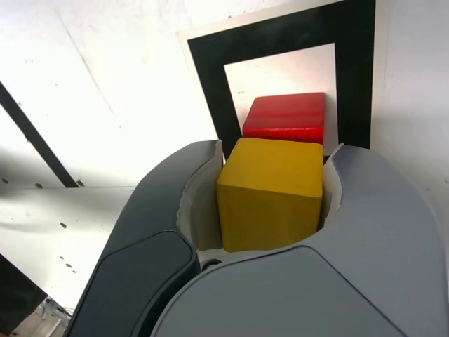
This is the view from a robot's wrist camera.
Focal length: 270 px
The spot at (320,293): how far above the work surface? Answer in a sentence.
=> Its height is 12.9 cm.
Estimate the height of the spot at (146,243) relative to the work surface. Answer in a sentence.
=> It's 12.2 cm up.
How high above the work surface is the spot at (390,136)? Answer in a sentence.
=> It's 0.0 cm up.
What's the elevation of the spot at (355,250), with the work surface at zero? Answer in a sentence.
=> It's 11.6 cm up.
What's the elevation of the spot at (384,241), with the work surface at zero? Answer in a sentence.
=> Its height is 11.2 cm.
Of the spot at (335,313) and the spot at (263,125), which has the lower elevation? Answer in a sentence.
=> The spot at (263,125) is lower.
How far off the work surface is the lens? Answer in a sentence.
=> The camera is at 15.9 cm.
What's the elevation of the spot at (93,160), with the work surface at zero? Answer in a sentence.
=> It's 0.0 cm up.
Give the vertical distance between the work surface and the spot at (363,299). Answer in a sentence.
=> It's 12.8 cm up.
